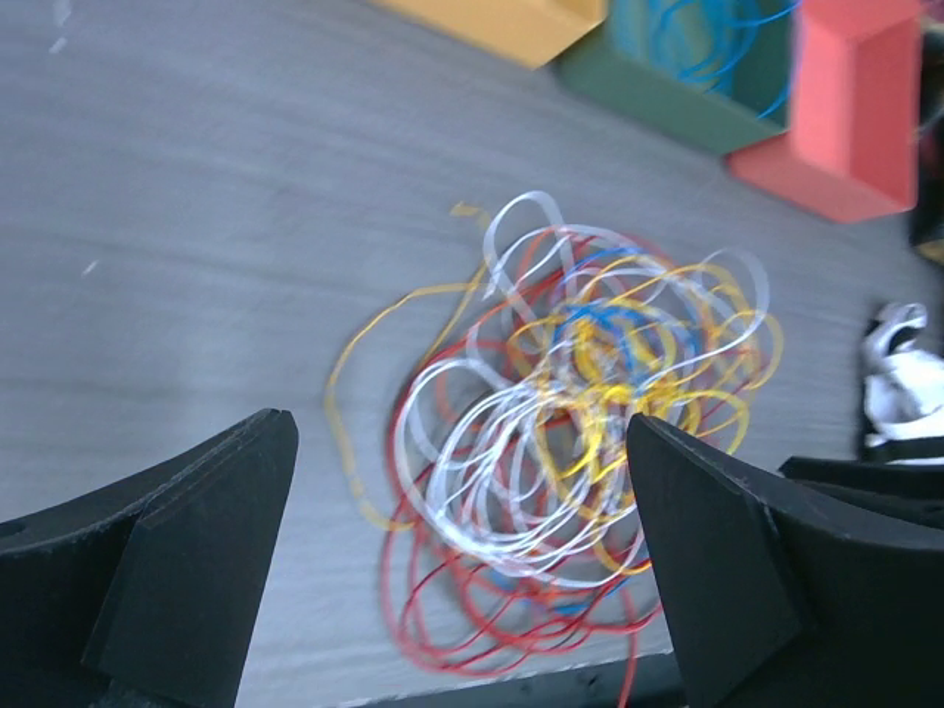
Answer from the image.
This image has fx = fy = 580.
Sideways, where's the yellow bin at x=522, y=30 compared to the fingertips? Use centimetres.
3.6 to the right
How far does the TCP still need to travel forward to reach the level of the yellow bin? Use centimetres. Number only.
29.5
